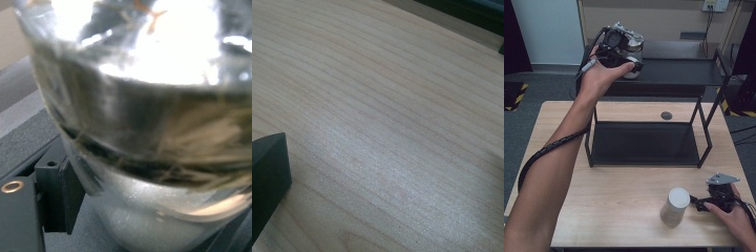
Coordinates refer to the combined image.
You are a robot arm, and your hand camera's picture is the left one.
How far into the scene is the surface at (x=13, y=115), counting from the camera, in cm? ~152.6 centimetres
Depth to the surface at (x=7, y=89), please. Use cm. ~166.9 centimetres
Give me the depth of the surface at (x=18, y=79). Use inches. ~68.4 inches
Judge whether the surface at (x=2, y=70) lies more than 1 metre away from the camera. Yes
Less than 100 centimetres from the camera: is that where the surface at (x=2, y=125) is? No
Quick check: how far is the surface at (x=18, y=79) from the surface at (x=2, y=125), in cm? ~43.6 centimetres
